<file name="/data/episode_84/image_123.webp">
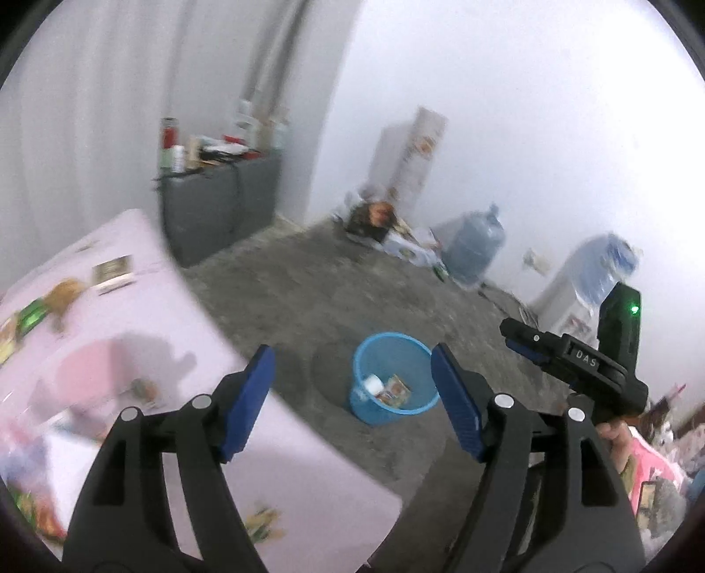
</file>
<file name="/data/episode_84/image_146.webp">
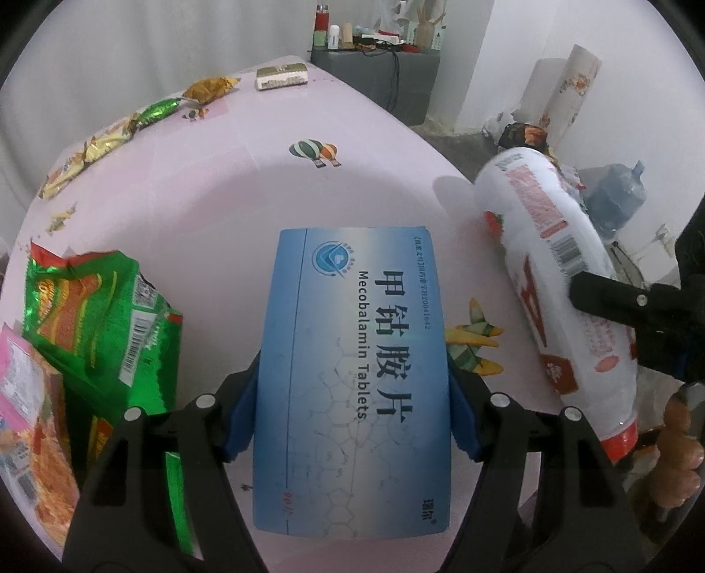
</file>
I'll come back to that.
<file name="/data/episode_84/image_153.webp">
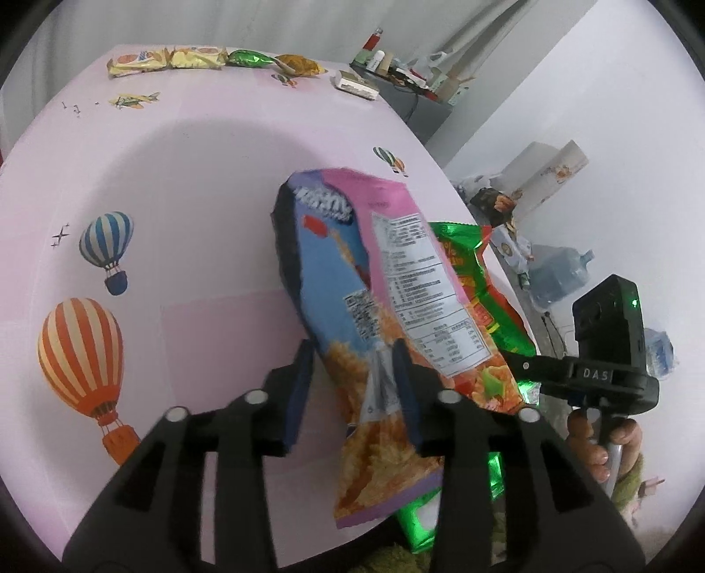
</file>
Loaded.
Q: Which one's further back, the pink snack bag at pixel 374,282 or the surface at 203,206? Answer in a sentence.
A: The surface at 203,206 is farther.
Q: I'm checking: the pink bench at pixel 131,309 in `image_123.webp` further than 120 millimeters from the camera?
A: Yep.
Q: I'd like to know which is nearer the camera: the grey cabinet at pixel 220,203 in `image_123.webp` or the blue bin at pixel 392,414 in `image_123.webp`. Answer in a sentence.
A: It looks like the blue bin is nearer.
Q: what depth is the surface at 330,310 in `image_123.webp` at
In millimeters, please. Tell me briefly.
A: About 1044 millimeters from the camera.
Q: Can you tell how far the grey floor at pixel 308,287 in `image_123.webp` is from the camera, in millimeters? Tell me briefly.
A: Around 1107 millimeters.
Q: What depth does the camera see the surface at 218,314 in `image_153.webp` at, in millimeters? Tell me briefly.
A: About 128 millimeters from the camera.
